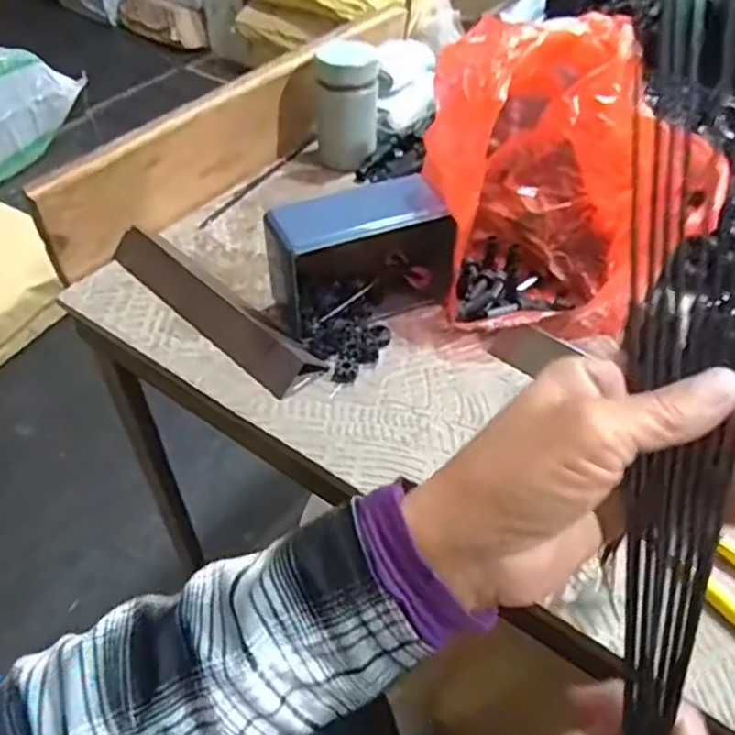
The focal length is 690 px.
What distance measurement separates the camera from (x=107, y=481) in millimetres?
1562

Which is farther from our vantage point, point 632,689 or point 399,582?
point 632,689

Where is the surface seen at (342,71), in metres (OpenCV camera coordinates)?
(-0.026, -0.304, 0.706)

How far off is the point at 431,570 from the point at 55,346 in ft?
5.87

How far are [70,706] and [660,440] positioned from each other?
0.712 ft

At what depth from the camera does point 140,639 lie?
9.80 inches

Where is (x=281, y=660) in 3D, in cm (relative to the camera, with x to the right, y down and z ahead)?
(-2.9, 9.9, 23.1)

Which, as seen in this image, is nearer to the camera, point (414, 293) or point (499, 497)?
point (499, 497)

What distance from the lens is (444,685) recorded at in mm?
984

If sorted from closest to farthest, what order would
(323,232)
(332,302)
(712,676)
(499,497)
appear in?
1. (499,497)
2. (712,676)
3. (323,232)
4. (332,302)

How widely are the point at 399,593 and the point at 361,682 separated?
4.1 cm

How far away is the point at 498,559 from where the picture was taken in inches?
8.60

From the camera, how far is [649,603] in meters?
0.25

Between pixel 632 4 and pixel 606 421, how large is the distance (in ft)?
2.97

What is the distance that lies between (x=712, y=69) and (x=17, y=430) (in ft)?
5.54

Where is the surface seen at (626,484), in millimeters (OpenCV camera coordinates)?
(94, 42, 248)

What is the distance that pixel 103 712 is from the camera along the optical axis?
0.24m

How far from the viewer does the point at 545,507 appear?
8.30 inches

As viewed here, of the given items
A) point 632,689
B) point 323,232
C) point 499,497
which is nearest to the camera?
point 499,497

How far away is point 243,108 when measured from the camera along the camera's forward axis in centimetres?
70.3

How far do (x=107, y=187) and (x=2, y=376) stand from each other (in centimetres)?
134.0

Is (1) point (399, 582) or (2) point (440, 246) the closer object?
(1) point (399, 582)

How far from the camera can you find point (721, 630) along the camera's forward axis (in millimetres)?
410
